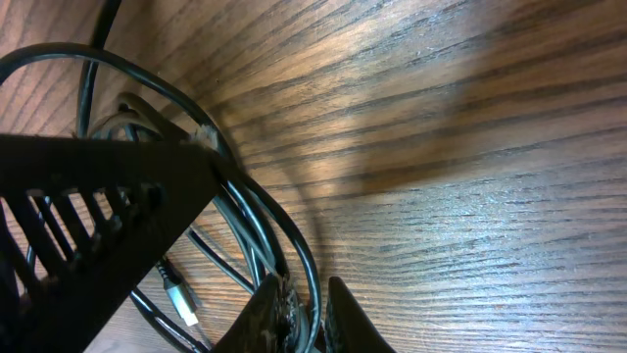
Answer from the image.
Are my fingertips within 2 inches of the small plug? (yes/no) no
